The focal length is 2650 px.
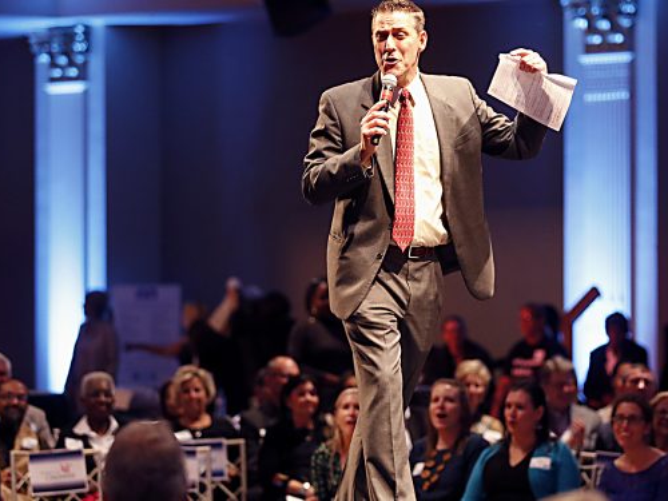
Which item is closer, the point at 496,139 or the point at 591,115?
the point at 496,139

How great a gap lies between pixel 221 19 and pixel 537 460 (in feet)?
35.5

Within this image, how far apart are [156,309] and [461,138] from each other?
13.6 meters

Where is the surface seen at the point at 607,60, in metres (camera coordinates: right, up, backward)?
(1.92, 1.33, -18.57)

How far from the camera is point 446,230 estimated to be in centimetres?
713

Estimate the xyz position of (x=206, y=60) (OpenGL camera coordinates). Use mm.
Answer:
(-1084, 1612, -22549)

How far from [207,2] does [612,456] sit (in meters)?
10.3

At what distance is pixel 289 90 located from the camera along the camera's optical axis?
22.0m

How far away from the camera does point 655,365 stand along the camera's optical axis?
60.6 ft

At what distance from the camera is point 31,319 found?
22.1 metres

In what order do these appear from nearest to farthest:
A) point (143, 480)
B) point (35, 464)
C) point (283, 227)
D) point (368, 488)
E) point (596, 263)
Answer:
point (143, 480) < point (368, 488) < point (35, 464) < point (596, 263) < point (283, 227)

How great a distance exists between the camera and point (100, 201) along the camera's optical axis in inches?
855

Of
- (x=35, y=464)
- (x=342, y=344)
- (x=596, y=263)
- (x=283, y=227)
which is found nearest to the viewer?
(x=35, y=464)

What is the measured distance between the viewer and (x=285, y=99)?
21984 mm

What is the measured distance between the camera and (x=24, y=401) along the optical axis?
12.4m

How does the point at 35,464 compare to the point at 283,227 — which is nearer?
the point at 35,464

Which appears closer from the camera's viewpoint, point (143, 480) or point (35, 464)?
point (143, 480)

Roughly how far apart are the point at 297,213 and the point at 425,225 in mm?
14954

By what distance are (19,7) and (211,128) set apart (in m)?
2.33

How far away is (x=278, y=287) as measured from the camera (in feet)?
72.4

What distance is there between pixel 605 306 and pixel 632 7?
212 centimetres

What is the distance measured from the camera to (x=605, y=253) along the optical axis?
1851 cm

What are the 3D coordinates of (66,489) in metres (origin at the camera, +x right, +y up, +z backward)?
(-1.04, -0.93, -10.33)
